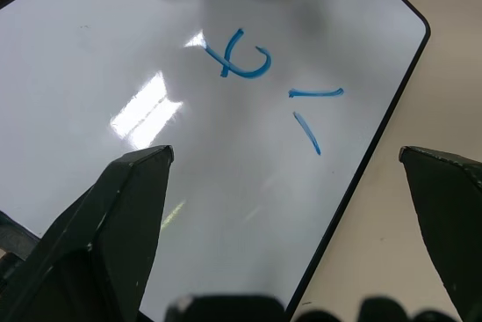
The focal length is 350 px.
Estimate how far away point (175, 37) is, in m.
0.181
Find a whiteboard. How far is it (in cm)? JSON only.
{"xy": [97, 67], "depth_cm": 16.0}
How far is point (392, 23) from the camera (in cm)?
25.3
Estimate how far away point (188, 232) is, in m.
0.155
